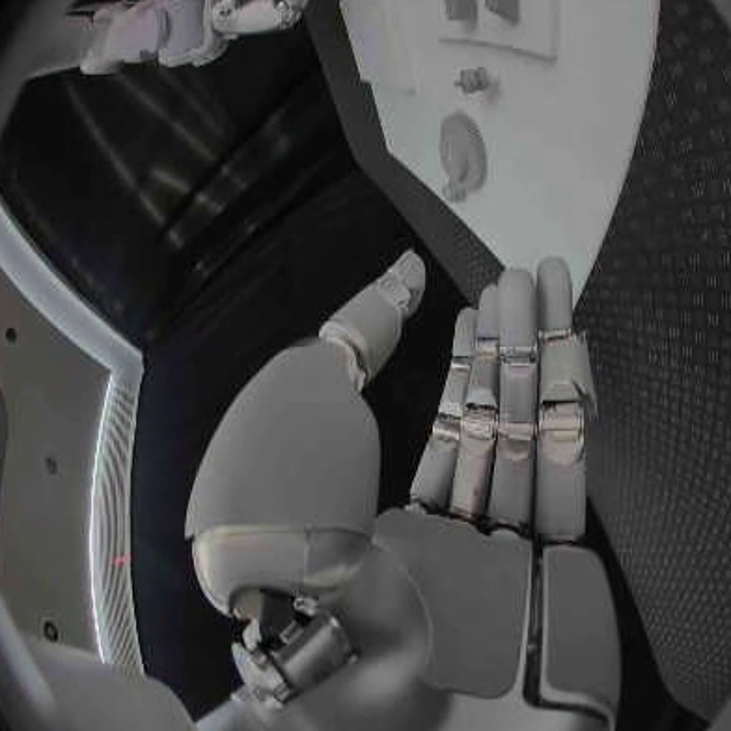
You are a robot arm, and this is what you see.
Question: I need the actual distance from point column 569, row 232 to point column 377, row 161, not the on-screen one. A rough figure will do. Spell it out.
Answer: thirty-nine centimetres

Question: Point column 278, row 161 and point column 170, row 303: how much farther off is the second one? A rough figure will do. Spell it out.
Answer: twenty-eight centimetres

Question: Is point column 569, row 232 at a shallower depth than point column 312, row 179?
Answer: yes

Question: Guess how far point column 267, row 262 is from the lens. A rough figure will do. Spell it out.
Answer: one hundred thirty-one centimetres

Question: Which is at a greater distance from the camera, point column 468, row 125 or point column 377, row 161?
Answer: point column 377, row 161

